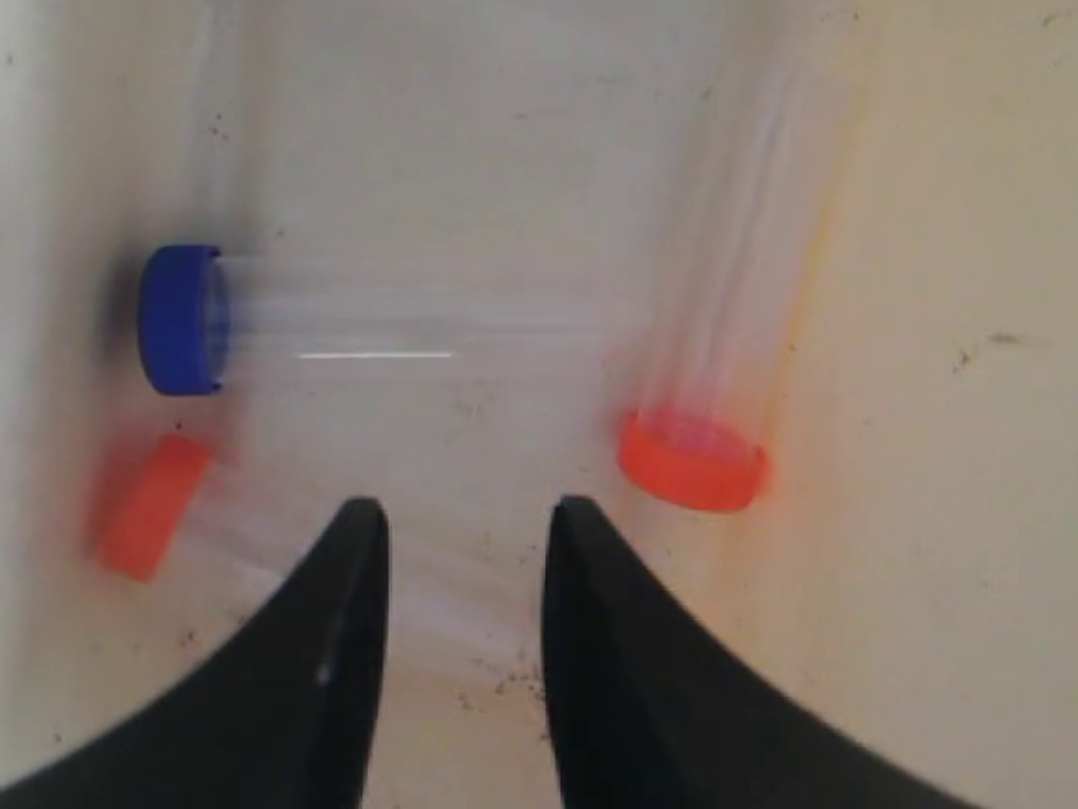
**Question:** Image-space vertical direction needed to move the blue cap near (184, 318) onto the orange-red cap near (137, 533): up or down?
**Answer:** down

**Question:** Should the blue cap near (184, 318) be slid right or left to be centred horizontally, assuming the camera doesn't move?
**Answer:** right

